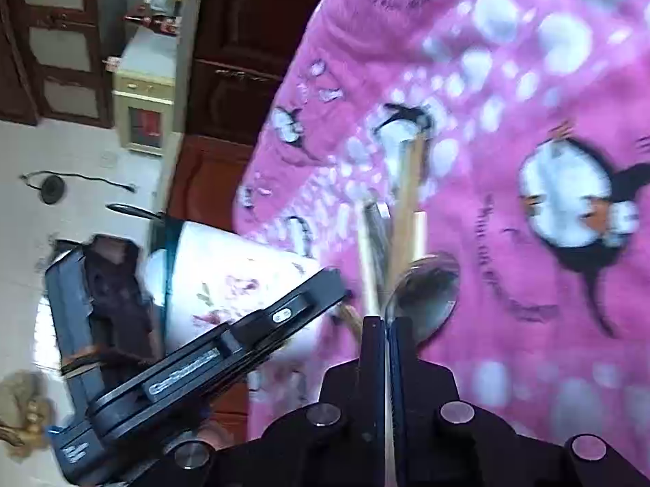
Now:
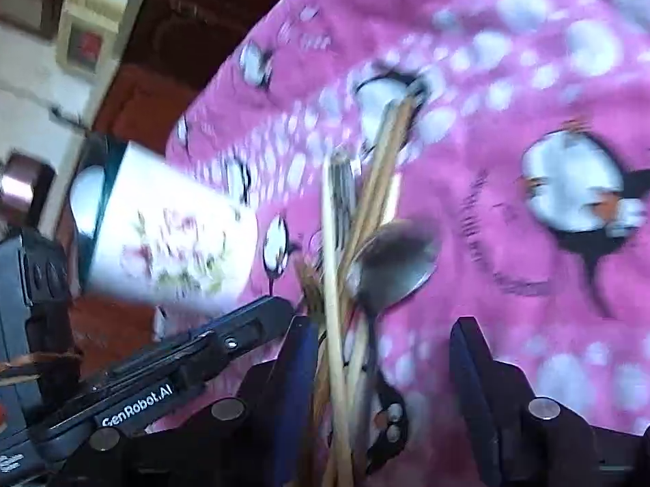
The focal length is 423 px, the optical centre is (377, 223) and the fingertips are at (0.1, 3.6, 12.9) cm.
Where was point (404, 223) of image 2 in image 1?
[429, 259]
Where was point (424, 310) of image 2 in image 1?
[453, 346]
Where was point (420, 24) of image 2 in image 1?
[413, 57]
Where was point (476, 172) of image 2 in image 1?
[483, 198]
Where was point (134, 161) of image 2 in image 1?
[192, 236]
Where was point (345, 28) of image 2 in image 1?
[351, 77]
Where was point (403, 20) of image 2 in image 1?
[398, 57]
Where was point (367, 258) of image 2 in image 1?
[399, 297]
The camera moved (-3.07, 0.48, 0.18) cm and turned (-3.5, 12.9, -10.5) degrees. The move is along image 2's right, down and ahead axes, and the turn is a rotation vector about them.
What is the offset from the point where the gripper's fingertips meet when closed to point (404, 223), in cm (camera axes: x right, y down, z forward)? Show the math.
Same point in image 1: (429, 259)
Lens distortion: small
Corrected for the turn = (429, 259) rotated by (3.5, -12.9, 10.5) degrees = (329, 233)
Shift in x = 329 − 404 = -75 px
Pixels from centre = 329 − 377 = -48 px
Depth = (focal length × move right − pixels from centre × move ahead) ÷ shift = (423 × (-3.07) − (-48) × 0.18) ÷ (-75) = (-1298.61 − (-8.64)) ÷ (-75) = -1289.97 ÷ (-75) = 17.2 cm
Right of the camera = (x − centre x) × depth ÷ focal length = (404 − 377) × 17.2 ÷ 423 = 1.1 cm
Down from the camera = (y − centre y) × depth ÷ focal length = (223 − 223) × 17.2 ÷ 423 = 0.0 cm
Offset = (right, down, depth) − fingertips = (1.1, 0.0, 17.2) − (0.1, 3.6, 12.9) = (1.0, -3.6, 4.3) cm
Would closing now pinch that exact spot? no
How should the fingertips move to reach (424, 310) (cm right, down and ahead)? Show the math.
Same point in image 1: (453, 346)
Lens distortion: small
Corrected for the turn = (453, 346) rotated by (3.5, -12.9, 10.5) degrees = (336, 320)
Shift in x = 336 − 424 = -88 px
Pixels from centre = 336 − 377 = -41 px
Depth = (focal length × move right − pixels from centre × move ahead) ÷ shift = (423 × (-3.07) − (-41) × 0.18) ÷ (-88) = (-1298.61 − (-7.38)) ÷ (-88) = -1291.23 ÷ (-88) = 14.7 cm
Right of the camera = (x − centre x) × depth ÷ focal length = (424 − 377) × 14.7 ÷ 423 = 1.6 cm
Down from the camera = (y − centre y) × depth ÷ focal length = (310 − 223) × 14.7 ÷ 423 = 3.0 cm
Offset = (right, down, depth) − fingertips = (1.6, 3.0, 14.7) − (0.1, 3.6, 12.9) = (1.5, -0.6, 1.8) cm
Would closing now pinch that exact spot? no
